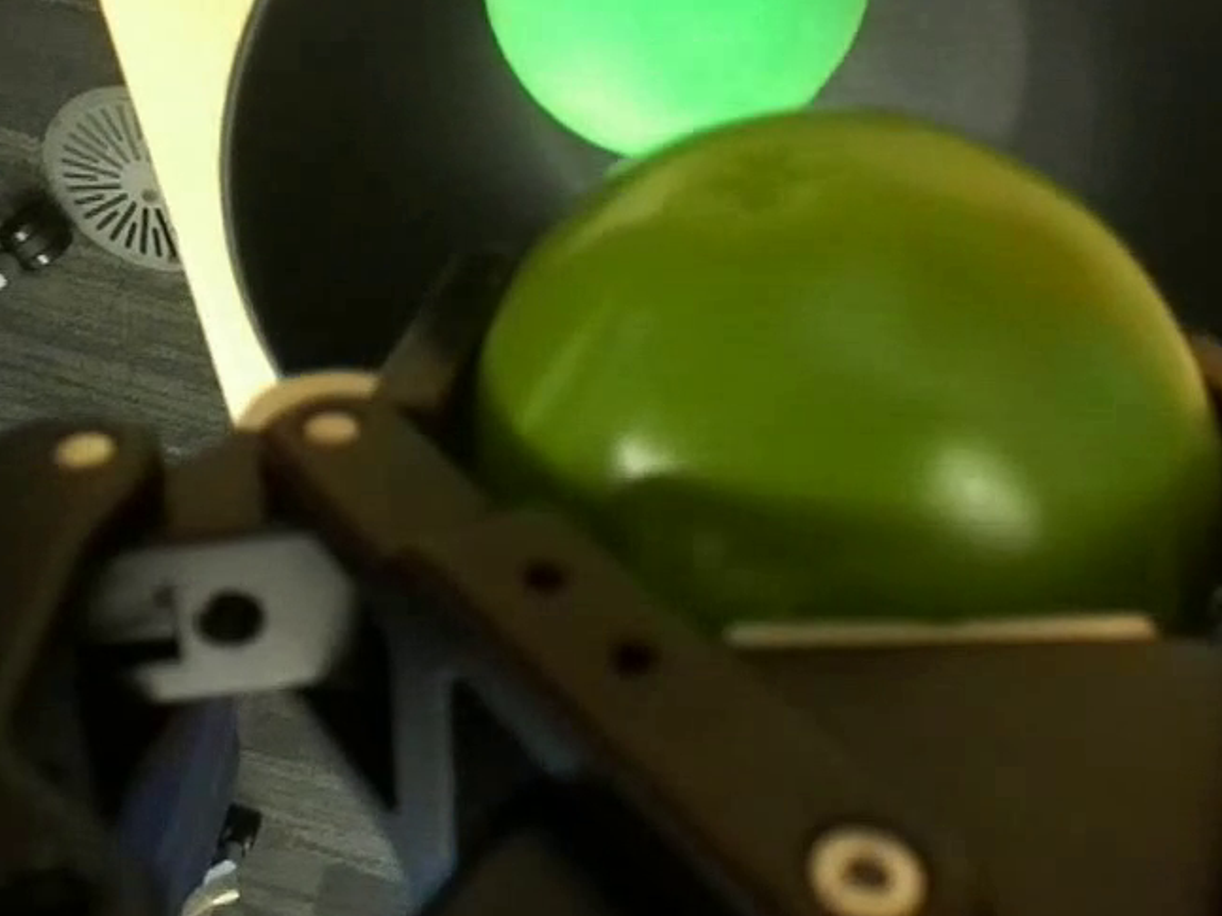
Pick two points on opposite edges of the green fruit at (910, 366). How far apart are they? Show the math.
Actual span ≈ 6.3 cm
Opposite edges: (479, 374), (1193, 361)
Apparent span = sqrt((1193 - 479)^2 + (374 - 361)^2) = 714 px
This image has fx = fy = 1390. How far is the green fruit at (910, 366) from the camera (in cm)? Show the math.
Depth = focal length * actual span / apparent span = 1390 * 6.3 / 714 = 12.3 cm
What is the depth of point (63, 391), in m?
1.50
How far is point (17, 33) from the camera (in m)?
1.27
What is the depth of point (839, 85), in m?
0.27
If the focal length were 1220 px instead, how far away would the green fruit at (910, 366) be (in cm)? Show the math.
Depth = focal length * actual span / apparent span = 1220 * 6.3 / 714 = 10.8 cm
